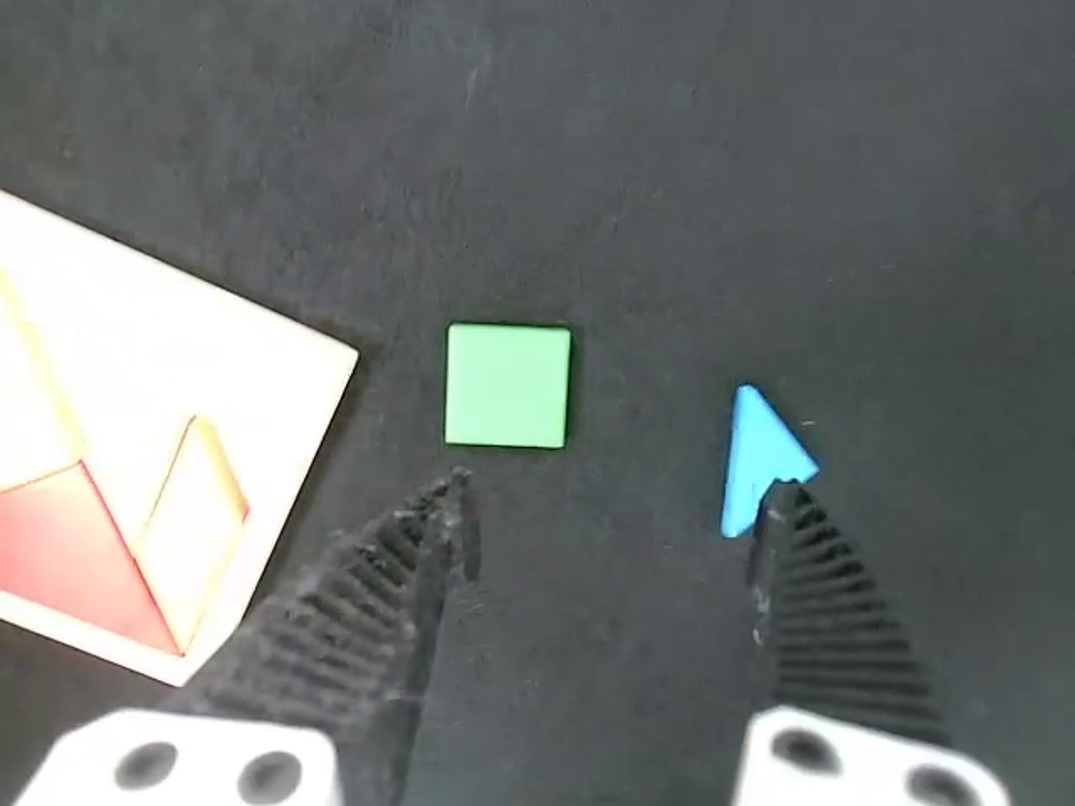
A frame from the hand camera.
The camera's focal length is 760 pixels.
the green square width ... 0.04 meters
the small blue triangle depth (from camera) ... 0.23 meters
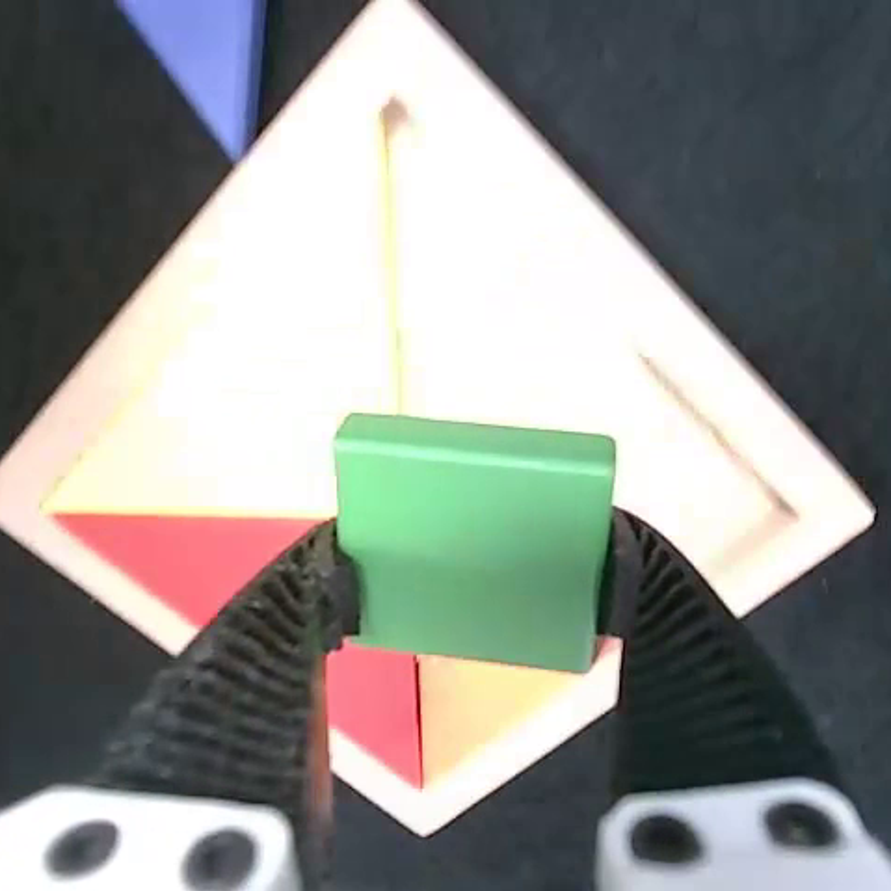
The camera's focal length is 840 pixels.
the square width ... 0.04 meters
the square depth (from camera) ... 0.12 meters
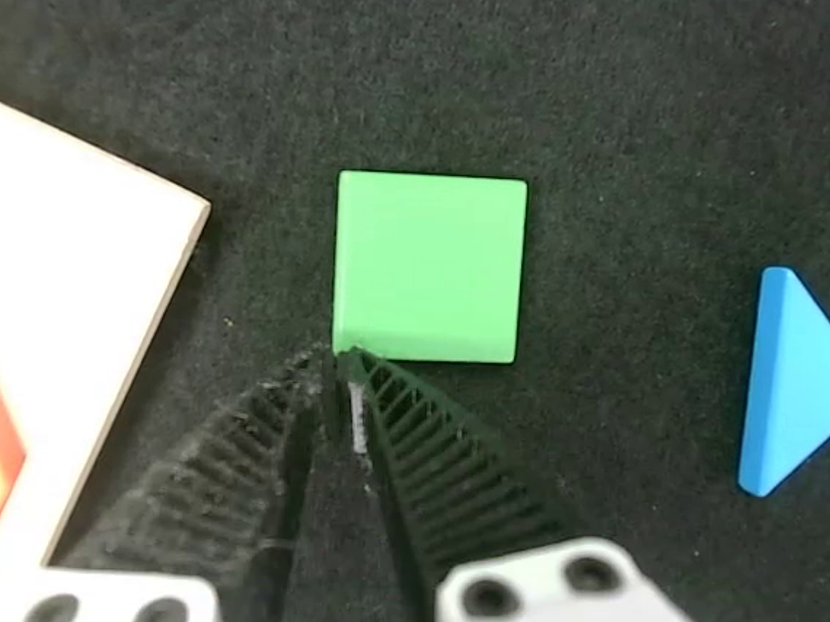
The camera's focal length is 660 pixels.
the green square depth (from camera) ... 0.13 meters
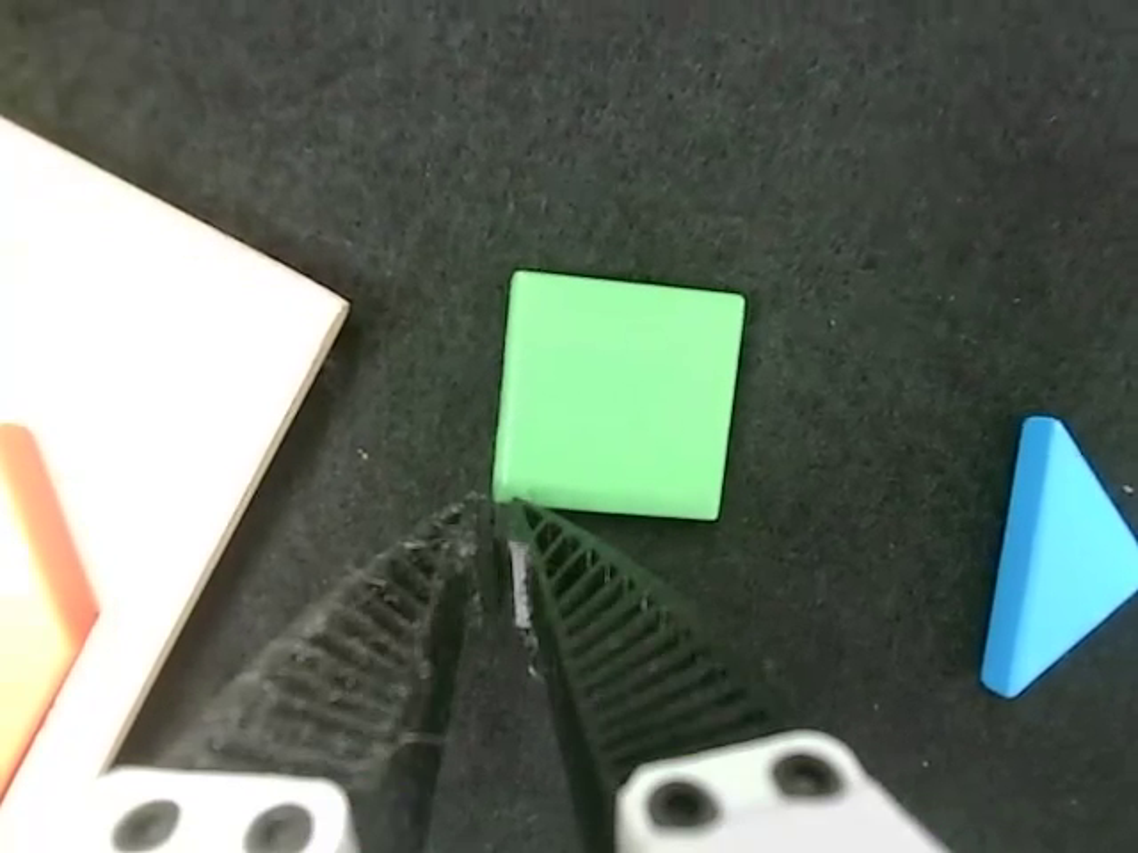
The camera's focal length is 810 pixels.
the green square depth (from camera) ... 0.13 meters
